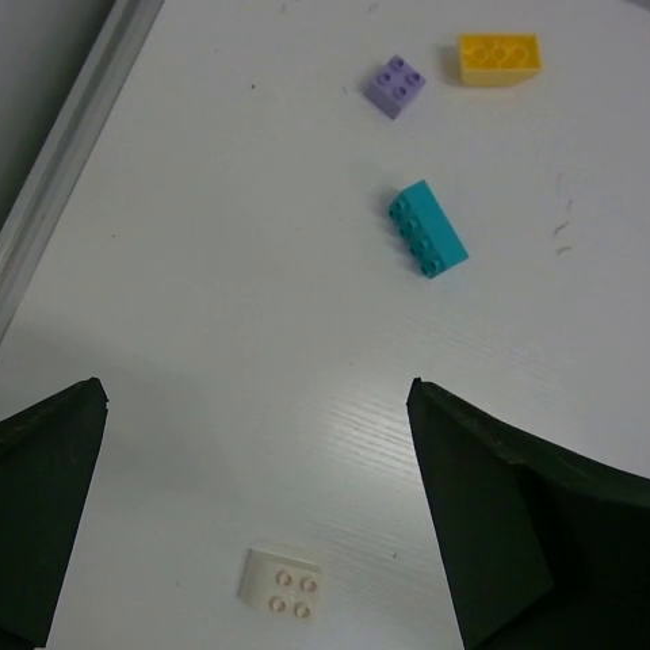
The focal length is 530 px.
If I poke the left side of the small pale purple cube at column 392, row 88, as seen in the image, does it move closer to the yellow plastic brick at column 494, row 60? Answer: Yes.
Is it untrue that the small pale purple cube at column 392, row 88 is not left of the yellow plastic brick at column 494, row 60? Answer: Yes.
